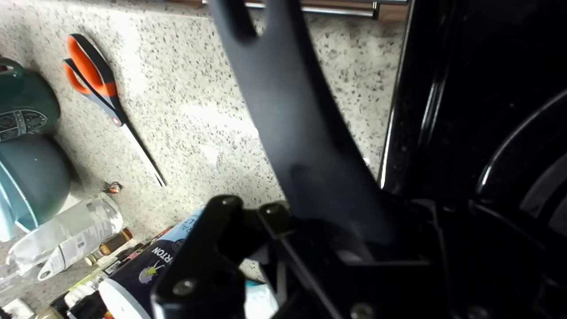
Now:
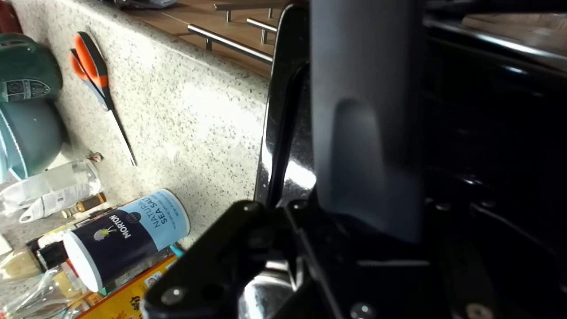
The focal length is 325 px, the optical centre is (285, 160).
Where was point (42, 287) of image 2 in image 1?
out of view
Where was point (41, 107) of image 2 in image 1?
[40, 144]
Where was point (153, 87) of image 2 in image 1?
[177, 77]
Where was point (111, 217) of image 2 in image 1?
[154, 250]
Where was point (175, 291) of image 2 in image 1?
on the gripper
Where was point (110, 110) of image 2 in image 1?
[124, 124]
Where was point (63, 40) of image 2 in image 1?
[53, 54]
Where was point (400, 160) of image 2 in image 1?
moved
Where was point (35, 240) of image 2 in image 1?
[60, 298]
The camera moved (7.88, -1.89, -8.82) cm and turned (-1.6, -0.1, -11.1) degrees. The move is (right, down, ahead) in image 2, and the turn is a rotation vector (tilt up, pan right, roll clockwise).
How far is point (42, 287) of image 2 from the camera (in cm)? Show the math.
In image 1: out of view, so can't triangulate
Estimated depth ≈ 50.6 cm
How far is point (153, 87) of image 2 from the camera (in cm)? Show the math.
In image 1: (177, 77)
Lens distortion: small
Without the rotation = (177, 77) rotated by (1.6, 0.1, 11.1) degrees = (196, 48)
Disparity in x = 196 − 153 = 43 px
Pixels from centre = 196 − 285 = -89 px
Depth = (focal length × move right − pixels from centre × move ahead) ÷ disparity = (325 × 7.88 − (-89) × (-8.82)) ÷ 43 = (2561 − 784.98) ÷ 43 = 1776.02 ÷ 43 = 41.3 cm
